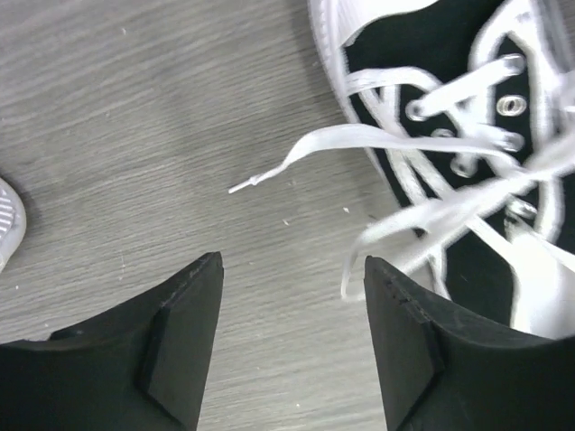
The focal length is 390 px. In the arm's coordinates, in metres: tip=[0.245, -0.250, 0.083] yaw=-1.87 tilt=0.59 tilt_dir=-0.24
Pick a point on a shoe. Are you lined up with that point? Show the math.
Shoe: pixel (477, 133)
Going straight down, the gripper lands at: (297, 211)
Offset right in the image ~ 0.075 m
Offset up in the image ~ 0.047 m
Image right, in the arm's axes = (cos(yaw), sin(yaw)) = (cos(-1.87), sin(-1.87)) = (-0.295, -0.956)
Image up, in the arm's axes = (-sin(yaw), cos(yaw)) = (0.956, -0.295)
Move = offset right * image right + offset up * image up = 0.075 * (-0.295, -0.956) + 0.047 * (0.956, -0.295) = (0.023, -0.086) m
Target = tip + move = (0.245, -0.250) + (0.023, -0.086) = (0.268, -0.336) m
Length of the move = sqrt(0.023**2 + (-0.086)**2) = 0.089 m
Lined up (within 0.02 m)? 0.089 >= 0.02, so no
